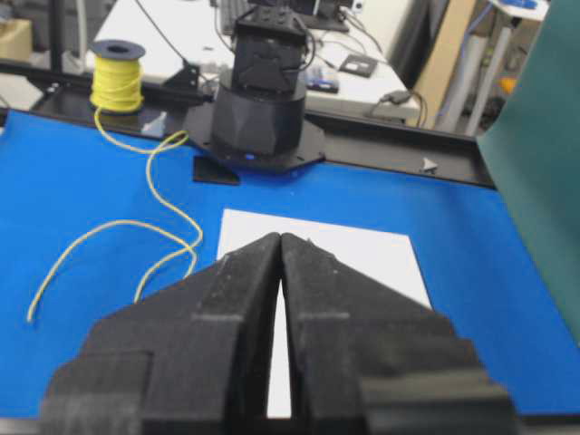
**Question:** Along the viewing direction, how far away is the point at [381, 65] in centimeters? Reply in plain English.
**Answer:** I'd say 139.0 centimeters.

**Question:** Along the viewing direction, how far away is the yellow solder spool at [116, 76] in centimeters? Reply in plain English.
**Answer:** I'd say 84.6 centimeters.

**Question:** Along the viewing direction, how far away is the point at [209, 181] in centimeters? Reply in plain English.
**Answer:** I'd say 74.6 centimeters.

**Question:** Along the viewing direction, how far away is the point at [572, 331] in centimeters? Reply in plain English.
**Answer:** I'd say 60.9 centimeters.

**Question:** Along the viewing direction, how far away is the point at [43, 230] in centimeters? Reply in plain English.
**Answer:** I'd say 60.4 centimeters.

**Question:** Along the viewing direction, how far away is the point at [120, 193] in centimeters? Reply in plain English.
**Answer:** I'd say 69.0 centimeters.

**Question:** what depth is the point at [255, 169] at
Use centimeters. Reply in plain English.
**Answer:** 76.3 centimeters, roughly.

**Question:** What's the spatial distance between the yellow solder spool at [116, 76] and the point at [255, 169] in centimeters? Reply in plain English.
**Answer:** They're about 26.1 centimeters apart.

